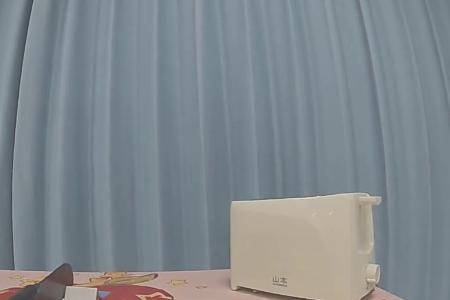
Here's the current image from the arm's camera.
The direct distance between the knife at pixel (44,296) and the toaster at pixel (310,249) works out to 0.368 metres.
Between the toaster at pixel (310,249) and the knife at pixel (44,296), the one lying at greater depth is the toaster.
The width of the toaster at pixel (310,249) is 0.148 metres.
